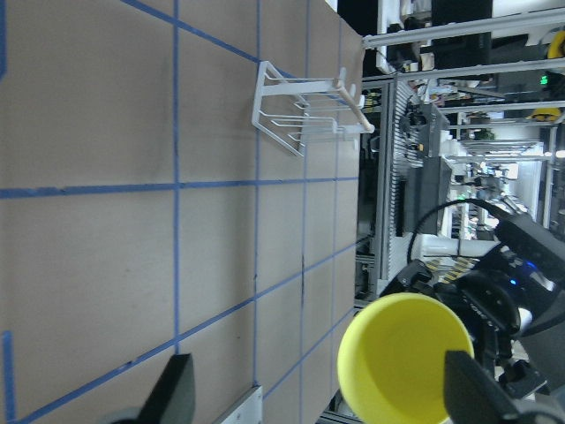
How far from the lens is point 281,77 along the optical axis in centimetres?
92.3

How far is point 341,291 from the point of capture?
4.584ft

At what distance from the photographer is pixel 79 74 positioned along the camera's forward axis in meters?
0.50

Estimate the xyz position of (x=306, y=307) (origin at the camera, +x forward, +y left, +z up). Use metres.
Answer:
(1.139, -0.061, -0.262)

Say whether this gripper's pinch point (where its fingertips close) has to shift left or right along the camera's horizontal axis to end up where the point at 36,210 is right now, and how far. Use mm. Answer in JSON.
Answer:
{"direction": "left", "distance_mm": 291}

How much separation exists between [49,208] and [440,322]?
432mm

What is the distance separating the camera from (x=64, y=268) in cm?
49.9

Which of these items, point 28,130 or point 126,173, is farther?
point 126,173

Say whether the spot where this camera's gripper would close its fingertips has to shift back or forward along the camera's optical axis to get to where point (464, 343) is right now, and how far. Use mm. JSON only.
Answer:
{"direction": "forward", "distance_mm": 135}

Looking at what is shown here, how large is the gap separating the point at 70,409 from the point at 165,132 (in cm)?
40.5

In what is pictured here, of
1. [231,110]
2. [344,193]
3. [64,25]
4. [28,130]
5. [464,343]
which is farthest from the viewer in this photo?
[344,193]

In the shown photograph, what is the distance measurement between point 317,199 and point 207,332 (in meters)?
0.56

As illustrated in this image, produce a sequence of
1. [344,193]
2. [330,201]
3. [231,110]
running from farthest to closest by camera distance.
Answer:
[344,193]
[330,201]
[231,110]

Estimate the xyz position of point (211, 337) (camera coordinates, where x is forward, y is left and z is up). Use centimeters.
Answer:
(78.8, 14.1, -23.9)

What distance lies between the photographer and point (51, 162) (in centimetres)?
47.1

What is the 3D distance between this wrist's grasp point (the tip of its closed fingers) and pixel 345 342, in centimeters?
15.7

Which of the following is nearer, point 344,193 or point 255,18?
point 255,18

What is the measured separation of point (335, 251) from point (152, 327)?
789 millimetres

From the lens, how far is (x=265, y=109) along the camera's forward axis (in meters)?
0.90

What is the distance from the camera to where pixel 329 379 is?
130.9cm

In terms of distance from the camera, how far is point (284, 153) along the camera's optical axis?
1.01m

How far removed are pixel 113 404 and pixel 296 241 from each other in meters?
0.61

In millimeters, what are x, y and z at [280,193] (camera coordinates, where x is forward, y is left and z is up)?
(1001, 11, 51)

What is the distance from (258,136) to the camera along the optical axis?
900 millimetres

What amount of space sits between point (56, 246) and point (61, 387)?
0.17 metres

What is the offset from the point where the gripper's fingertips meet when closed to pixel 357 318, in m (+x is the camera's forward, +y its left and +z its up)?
(0.156, -0.043, -0.023)

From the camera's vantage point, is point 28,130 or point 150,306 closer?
point 28,130
